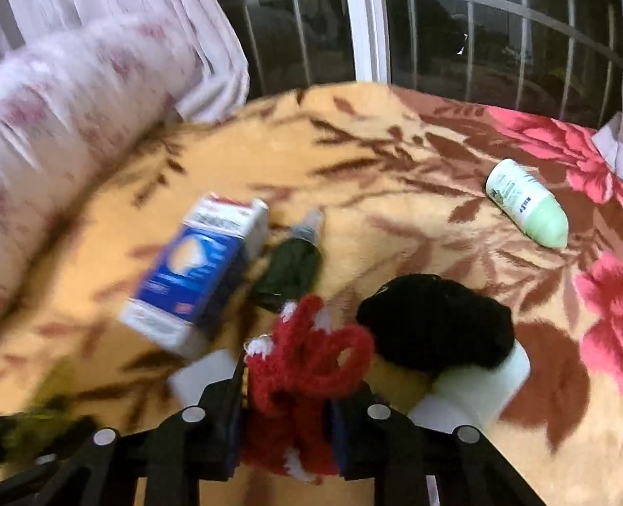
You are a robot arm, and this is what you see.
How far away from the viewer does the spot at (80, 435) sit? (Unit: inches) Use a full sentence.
The z-distance from the camera to the spot at (80, 435) is 4.3 in.
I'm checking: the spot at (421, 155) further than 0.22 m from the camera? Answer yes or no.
Yes
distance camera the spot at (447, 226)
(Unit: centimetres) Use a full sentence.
Relative to the camera, the spot at (447, 226) sits at a depth of 23.2 cm.
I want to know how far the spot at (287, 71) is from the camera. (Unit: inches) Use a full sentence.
Measured from the camera, the spot at (287, 71) is 22.0 in away.
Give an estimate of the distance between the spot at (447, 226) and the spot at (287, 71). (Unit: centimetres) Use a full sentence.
The distance from the spot at (447, 226) to the spot at (287, 71) is 52.0 cm.
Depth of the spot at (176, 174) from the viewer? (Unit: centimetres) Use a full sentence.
The camera sees the spot at (176, 174) at a depth of 34.3 cm.
